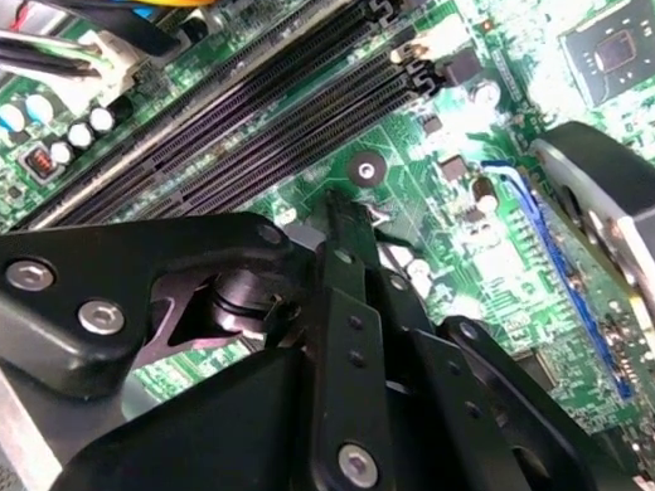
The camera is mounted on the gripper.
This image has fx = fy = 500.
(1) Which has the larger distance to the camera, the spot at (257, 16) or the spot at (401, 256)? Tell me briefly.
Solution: Farther: the spot at (401, 256)
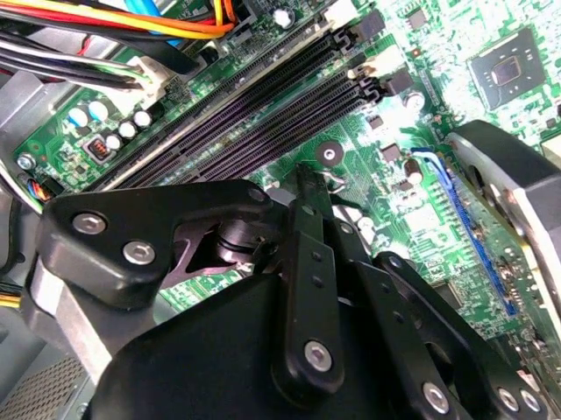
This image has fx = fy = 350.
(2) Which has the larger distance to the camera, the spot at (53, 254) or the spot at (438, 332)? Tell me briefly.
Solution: Farther: the spot at (438, 332)
